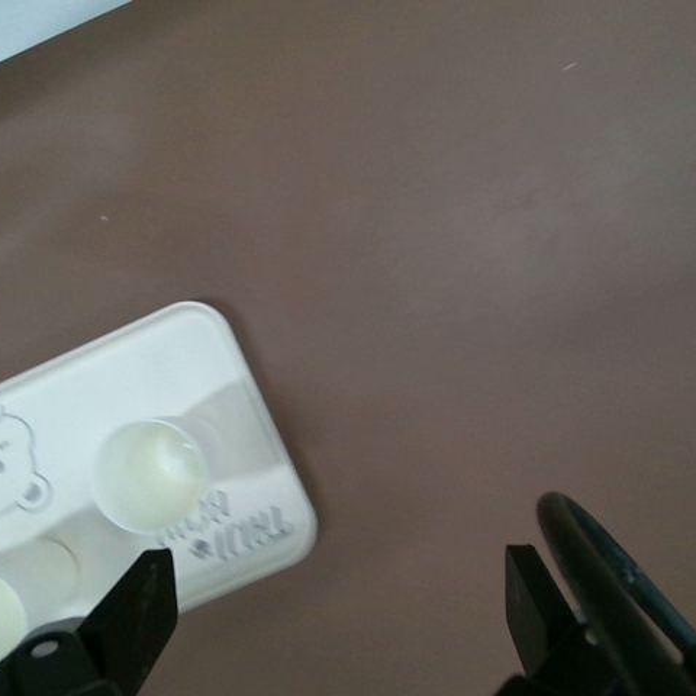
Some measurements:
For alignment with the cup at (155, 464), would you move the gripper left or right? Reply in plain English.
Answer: To grasp the cup at (155, 464), the jaws have to slide left.
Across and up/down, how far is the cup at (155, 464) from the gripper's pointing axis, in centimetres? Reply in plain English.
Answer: Aligning the claw with the cup at (155, 464) in the gripper frame takes 16.2cm left and 6.4cm down.
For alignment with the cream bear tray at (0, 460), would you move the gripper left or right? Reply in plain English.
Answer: To grasp the cream bear tray at (0, 460), the jaws have to slide left.
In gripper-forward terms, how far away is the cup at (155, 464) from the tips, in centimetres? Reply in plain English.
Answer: The approach-axis offset between the TCP and the cup at (155, 464) is 27.8cm.
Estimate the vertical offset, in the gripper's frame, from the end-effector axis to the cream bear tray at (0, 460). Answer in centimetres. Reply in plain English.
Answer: In the gripper's frame, the vertical correction needed to align with the cream bear tray at (0, 460) is 6.2cm down.
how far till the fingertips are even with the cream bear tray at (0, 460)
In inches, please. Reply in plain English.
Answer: Only counting the approach direction, the cream bear tray at (0, 460) is forward of the fingertip plane by 11.1in.
